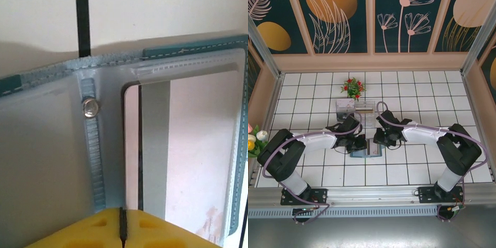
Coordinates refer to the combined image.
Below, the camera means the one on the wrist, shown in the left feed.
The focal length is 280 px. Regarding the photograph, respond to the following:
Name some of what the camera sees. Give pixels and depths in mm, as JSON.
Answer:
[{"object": "pale card", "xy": [199, 141], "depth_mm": 107}]

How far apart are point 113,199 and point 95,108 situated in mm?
31

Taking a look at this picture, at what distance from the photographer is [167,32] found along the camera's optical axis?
98 millimetres

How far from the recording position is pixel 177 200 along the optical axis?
0.355 ft

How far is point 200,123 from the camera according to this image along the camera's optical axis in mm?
105

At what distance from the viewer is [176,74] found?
3.71 inches

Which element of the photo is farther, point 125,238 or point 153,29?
point 153,29

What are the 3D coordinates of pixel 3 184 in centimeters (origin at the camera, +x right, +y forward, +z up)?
(-3.3, 7.7, -1.7)

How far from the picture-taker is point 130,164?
8.7 centimetres

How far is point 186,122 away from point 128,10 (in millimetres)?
42

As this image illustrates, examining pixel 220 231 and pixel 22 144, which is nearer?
pixel 22 144

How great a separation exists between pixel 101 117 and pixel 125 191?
0.026m

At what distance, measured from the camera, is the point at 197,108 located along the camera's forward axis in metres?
0.102

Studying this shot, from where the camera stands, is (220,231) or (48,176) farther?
(220,231)

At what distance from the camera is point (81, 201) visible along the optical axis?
0.291ft

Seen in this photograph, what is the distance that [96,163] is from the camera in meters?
0.086

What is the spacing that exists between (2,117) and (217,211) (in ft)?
0.345

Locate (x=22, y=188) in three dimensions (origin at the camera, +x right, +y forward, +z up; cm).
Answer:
(-2.9, 8.0, -1.8)
